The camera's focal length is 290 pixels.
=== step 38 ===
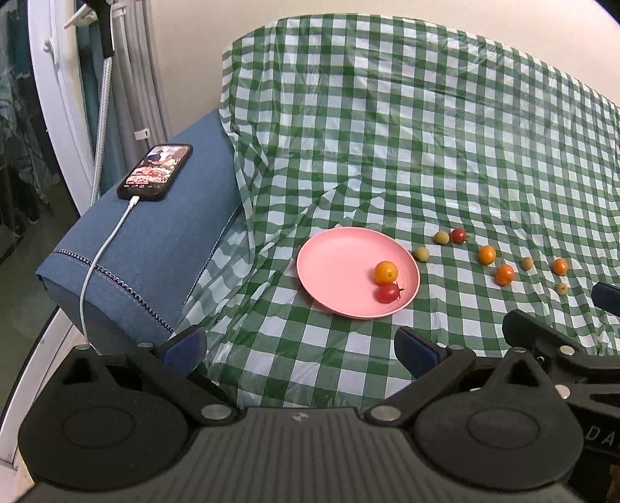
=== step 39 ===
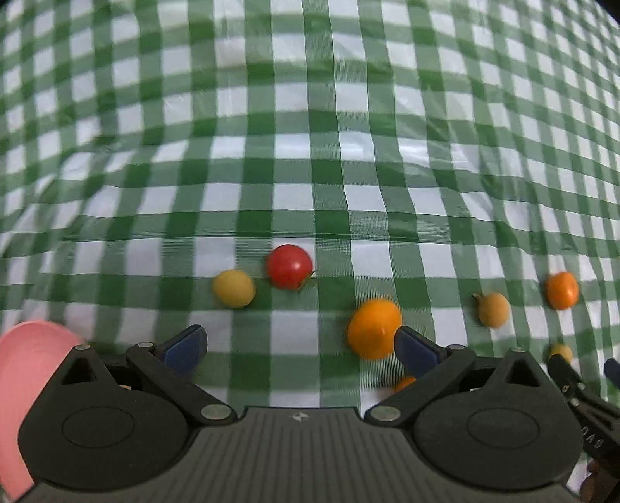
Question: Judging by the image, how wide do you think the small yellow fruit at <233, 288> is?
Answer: 1.1 inches.

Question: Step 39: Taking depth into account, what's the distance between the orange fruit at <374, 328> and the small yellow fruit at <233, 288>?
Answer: 3.8 inches.

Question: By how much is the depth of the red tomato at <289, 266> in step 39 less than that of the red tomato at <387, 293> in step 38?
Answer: 8.6 inches.

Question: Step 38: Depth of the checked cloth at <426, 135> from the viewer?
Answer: 24.8 inches.

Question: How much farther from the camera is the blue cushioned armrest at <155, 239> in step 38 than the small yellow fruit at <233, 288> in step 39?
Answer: 5.1 inches.

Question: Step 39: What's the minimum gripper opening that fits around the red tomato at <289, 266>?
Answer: 1.2 inches.

